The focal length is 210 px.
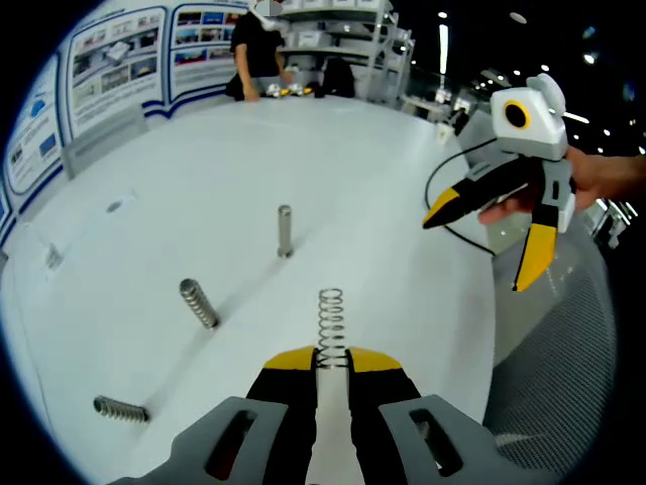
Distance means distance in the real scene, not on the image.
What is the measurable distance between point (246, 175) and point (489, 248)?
1.405 feet

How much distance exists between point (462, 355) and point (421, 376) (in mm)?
55

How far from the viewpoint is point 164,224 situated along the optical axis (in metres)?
0.229

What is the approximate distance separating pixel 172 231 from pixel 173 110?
2.159 metres

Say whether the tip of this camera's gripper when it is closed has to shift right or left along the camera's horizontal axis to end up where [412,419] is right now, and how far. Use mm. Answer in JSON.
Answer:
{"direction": "right", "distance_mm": 22}

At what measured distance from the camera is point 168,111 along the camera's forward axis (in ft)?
4.299

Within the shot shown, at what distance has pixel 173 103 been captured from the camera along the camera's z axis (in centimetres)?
130.2

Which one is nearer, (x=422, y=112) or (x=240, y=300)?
(x=240, y=300)

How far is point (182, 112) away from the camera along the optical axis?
1462 mm

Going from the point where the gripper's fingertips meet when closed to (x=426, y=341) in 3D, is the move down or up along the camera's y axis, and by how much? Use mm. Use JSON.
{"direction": "down", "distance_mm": 29}

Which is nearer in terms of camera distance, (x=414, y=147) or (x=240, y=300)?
(x=240, y=300)

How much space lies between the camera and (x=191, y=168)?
33.8 cm

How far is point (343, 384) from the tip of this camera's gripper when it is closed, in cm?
5.4

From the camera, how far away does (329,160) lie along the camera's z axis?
0.406 m

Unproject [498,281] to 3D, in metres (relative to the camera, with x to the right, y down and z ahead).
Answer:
(0.252, 0.050, 0.239)

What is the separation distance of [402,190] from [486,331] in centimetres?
27.1

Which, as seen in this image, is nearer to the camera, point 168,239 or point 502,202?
point 502,202

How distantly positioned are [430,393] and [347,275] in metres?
0.142

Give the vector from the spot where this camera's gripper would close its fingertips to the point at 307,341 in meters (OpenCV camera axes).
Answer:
(-0.019, 0.018, 0.048)

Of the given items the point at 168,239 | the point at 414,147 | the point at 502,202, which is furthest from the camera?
the point at 414,147

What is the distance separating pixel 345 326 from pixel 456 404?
5.23 inches

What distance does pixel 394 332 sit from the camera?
6.95 inches

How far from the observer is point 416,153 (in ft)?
1.794

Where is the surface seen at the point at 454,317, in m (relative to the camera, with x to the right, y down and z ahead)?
(0.137, 0.075, 0.191)

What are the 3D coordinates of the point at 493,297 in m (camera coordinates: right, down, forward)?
(0.219, 0.066, 0.214)

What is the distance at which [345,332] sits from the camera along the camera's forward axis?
0.172 meters

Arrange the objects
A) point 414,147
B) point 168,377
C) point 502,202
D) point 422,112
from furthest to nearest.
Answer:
1. point 422,112
2. point 414,147
3. point 502,202
4. point 168,377
